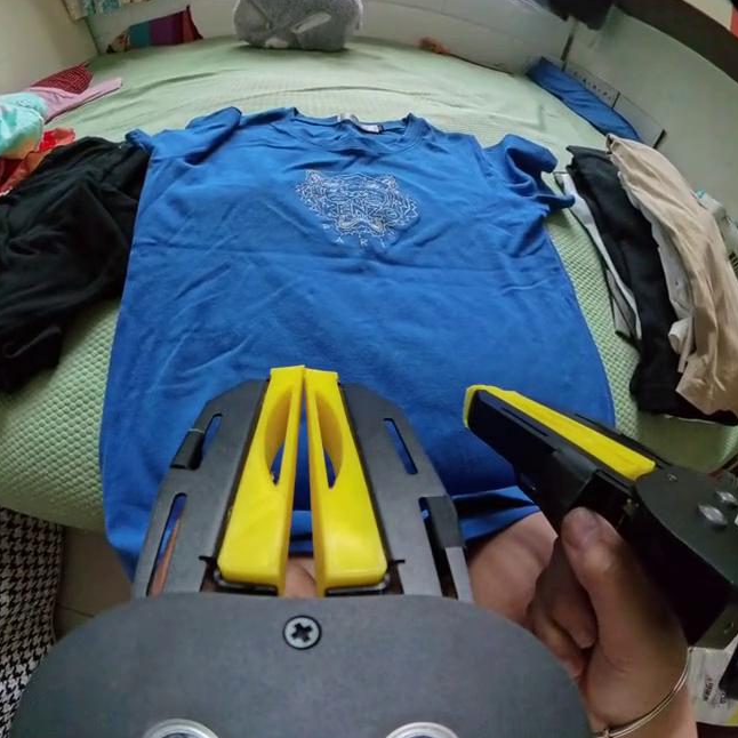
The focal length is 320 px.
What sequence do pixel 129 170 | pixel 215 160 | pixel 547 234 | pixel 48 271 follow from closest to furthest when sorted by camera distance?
pixel 48 271, pixel 129 170, pixel 215 160, pixel 547 234

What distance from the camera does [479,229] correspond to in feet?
1.273

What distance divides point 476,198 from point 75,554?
1122 millimetres

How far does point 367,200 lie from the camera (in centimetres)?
37.2

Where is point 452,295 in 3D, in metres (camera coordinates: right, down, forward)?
(0.090, -0.077, 0.330)

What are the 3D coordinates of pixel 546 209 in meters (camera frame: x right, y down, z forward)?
(0.275, -0.237, 0.417)

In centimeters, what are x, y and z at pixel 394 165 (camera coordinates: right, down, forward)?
(4.8, -30.0, 42.4)

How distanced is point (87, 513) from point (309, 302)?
1.015 feet

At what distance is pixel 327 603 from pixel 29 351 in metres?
0.357

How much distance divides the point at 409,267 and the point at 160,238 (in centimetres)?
27.0

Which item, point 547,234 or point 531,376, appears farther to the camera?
point 547,234

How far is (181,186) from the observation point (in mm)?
304

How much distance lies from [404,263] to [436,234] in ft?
0.235

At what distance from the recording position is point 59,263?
225 mm

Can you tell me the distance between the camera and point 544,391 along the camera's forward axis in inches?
11.88

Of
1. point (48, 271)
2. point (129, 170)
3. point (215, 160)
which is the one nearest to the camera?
point (48, 271)

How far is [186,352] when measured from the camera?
0.254 metres

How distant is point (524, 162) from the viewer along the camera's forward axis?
453mm

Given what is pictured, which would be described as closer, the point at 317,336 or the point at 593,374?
the point at 317,336

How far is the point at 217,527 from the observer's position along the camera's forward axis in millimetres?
62

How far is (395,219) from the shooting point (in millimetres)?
366

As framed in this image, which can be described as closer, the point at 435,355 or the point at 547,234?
the point at 435,355

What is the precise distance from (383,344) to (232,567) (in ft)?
0.805
